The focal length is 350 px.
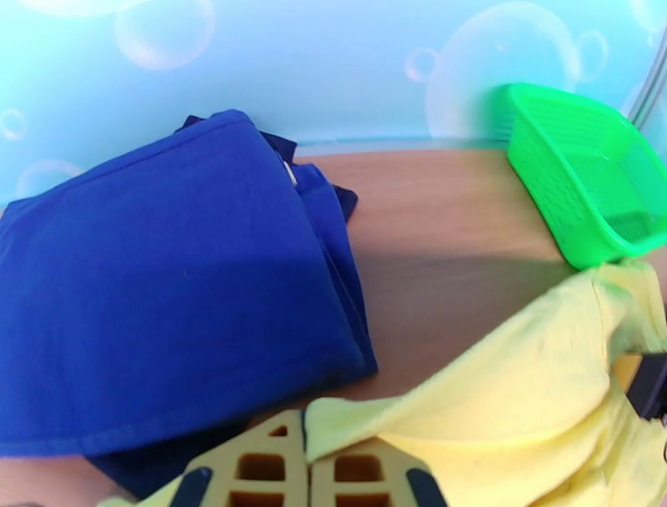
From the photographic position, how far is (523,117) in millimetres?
319

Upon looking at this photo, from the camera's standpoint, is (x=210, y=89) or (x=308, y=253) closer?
(x=308, y=253)

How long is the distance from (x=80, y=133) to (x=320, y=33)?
302 millimetres

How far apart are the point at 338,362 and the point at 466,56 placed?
373 mm

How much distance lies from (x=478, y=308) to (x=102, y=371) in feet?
1.029

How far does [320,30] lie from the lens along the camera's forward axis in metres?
0.302

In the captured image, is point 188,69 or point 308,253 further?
point 188,69

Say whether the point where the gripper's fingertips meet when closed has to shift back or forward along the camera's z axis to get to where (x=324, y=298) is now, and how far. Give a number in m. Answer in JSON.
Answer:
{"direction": "forward", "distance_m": 0.140}

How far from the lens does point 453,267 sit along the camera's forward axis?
0.312 meters

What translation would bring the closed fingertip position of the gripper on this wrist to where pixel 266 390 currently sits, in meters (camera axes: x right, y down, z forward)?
(-0.031, 0.035, 0.116)

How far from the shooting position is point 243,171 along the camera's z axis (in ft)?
0.887

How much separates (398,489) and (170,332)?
0.655 feet

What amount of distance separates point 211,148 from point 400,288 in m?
0.205

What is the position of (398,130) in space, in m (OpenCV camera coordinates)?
(0.111, -0.164, 0.428)

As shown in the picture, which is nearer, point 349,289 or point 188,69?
point 349,289

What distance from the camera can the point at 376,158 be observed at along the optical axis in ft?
1.267

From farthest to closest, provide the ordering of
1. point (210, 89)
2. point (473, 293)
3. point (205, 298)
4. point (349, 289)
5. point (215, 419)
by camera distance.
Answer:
1. point (210, 89)
2. point (473, 293)
3. point (349, 289)
4. point (205, 298)
5. point (215, 419)

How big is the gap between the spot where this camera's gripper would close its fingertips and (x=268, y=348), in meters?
0.130

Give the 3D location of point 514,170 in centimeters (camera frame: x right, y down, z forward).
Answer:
(26.6, -11.3, 39.3)

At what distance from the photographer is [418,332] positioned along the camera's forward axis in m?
0.279

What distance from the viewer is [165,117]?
352 millimetres

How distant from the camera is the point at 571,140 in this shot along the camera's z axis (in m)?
0.418

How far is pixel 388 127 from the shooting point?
0.422 m

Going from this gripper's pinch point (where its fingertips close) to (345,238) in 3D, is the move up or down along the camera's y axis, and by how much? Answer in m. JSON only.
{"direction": "up", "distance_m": 0.062}

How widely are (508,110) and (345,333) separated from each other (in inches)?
16.26

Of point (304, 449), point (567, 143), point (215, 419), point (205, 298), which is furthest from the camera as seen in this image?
point (567, 143)

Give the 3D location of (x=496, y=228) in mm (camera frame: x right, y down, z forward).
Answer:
(198, -31, 340)
